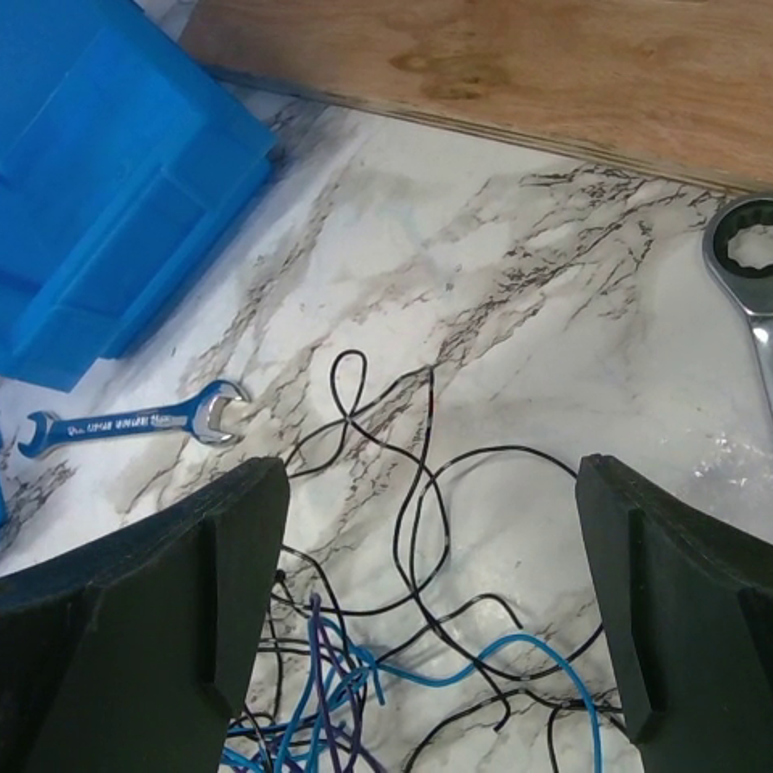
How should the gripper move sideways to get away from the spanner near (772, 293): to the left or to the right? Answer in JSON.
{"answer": "left"}

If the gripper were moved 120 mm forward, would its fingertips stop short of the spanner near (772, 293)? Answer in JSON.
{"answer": false}

